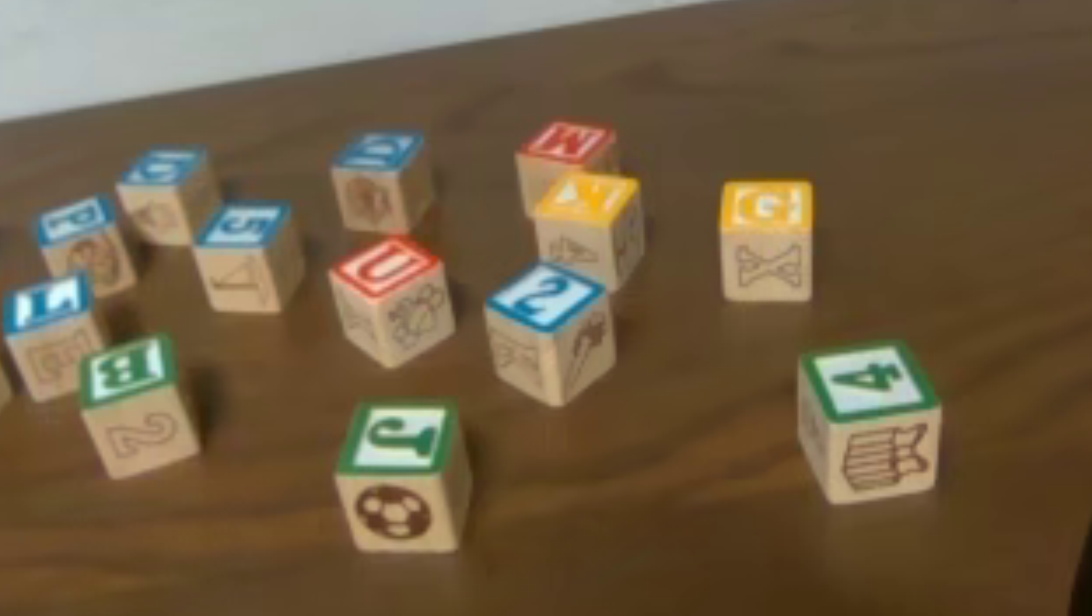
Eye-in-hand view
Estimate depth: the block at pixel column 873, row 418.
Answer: 0.298 m
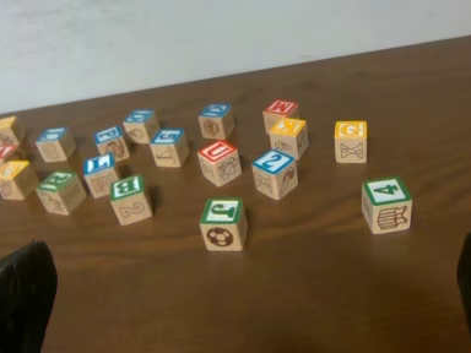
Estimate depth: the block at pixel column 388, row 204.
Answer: 0.297 m
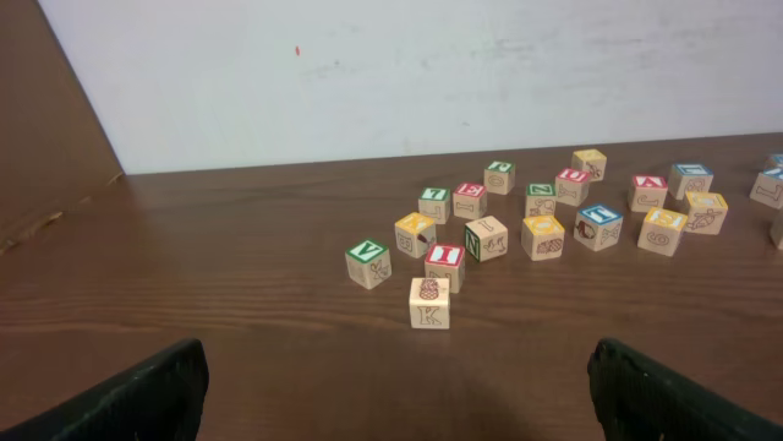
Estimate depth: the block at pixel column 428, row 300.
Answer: 0.303 m
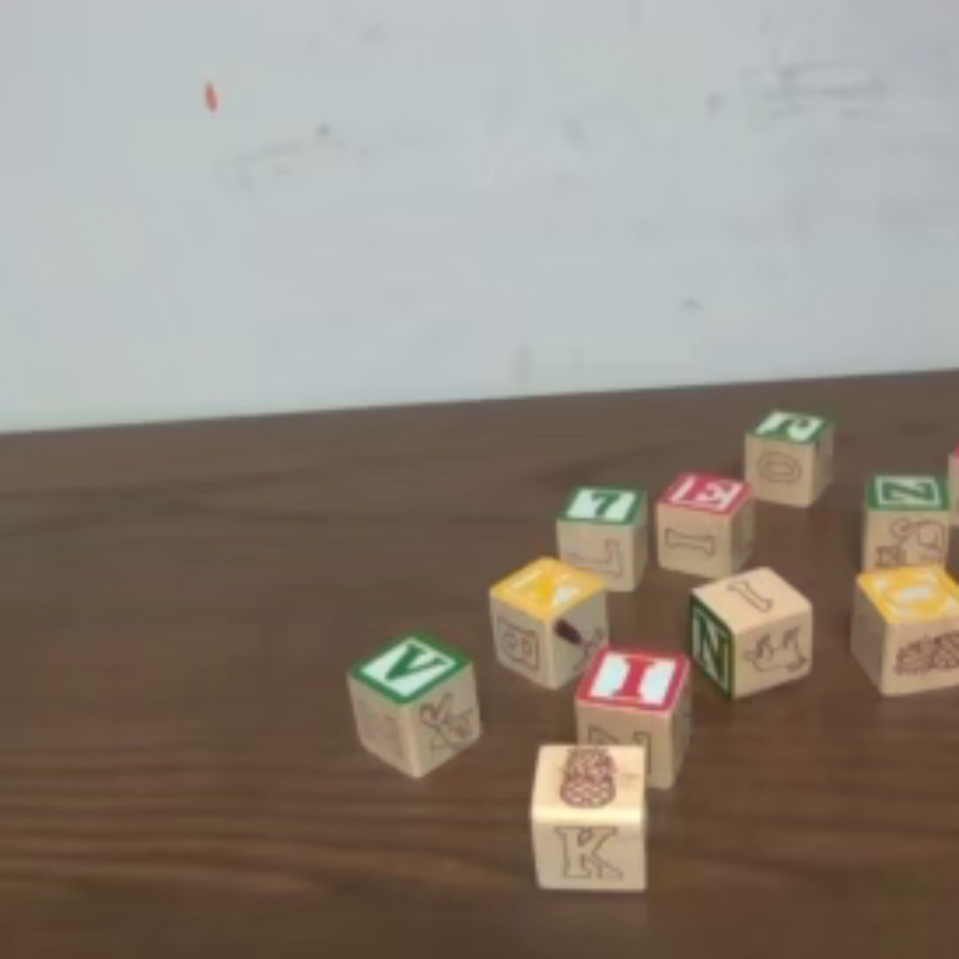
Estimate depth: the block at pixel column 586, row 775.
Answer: 0.314 m
